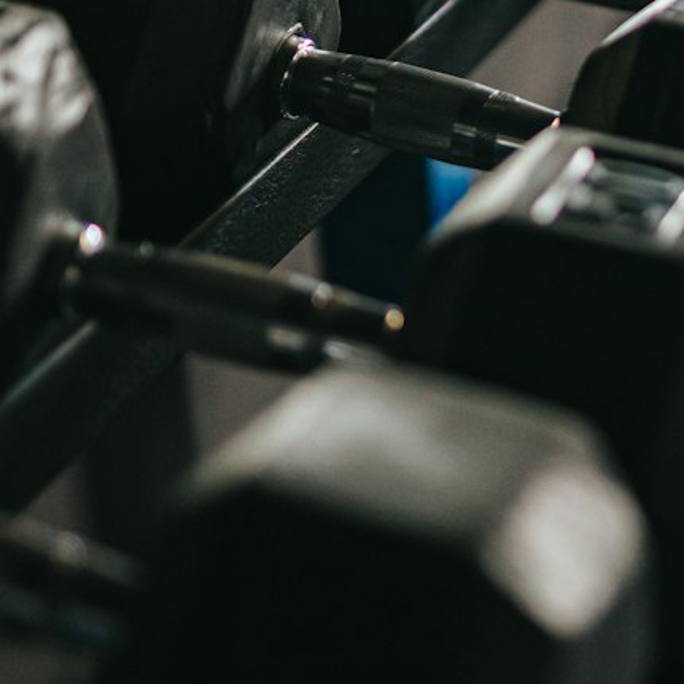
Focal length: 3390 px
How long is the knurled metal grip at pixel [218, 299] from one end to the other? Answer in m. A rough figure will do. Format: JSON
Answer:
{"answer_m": 0.11}
